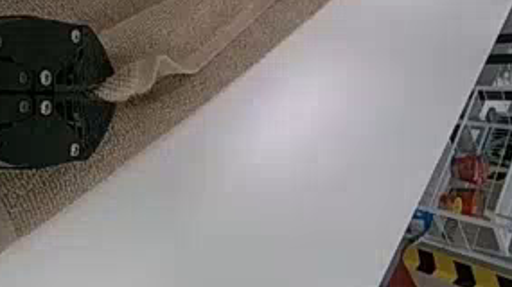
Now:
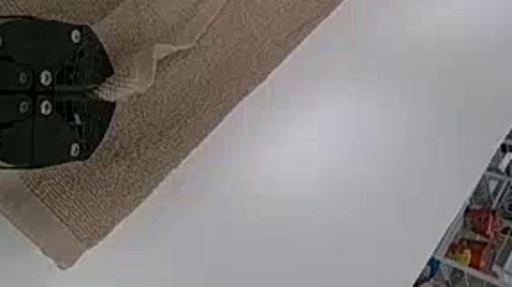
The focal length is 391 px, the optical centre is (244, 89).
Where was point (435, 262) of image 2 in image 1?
[429, 215]
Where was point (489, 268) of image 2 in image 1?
[481, 213]
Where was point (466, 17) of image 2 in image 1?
out of view
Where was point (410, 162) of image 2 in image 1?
[385, 104]
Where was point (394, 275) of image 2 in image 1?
[383, 227]
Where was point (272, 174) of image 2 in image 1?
[225, 128]
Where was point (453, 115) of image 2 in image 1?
[425, 51]
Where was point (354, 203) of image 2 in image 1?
[328, 154]
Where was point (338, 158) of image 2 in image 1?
[303, 105]
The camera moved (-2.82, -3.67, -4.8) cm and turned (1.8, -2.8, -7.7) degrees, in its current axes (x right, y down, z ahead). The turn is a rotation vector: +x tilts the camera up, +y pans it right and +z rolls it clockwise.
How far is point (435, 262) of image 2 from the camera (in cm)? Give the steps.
In image 1: (429, 215)
Lens distortion: small
Corrected for the turn = (429, 215) rotated by (-1.8, 2.8, 7.7) degrees = (435, 258)
Disparity in y = 258 - 262 = -4 px, too small to triangulate
Depth by eye ≈ 150.0 cm
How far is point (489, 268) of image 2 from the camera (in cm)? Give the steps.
In image 1: (481, 213)
Lens distortion: small
Corrected for the turn = (481, 213) rotated by (-1.8, 2.8, 7.7) degrees = (490, 264)
Disparity in y = 264 - 268 = -4 px, too small to triangulate
Depth by eye ≈ 158.0 cm
